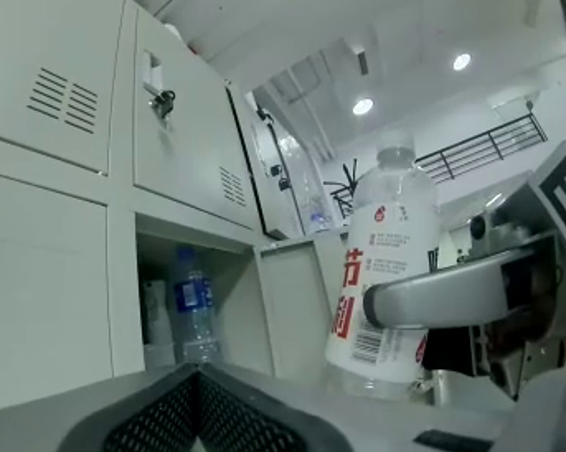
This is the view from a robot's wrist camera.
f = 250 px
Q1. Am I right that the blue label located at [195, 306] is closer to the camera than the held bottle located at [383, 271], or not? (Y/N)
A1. N.

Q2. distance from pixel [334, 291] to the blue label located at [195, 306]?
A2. Best guess: 21.9 cm.

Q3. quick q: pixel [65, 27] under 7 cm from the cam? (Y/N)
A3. N.

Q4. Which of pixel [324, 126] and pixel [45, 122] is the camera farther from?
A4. The more distant is pixel [324, 126].

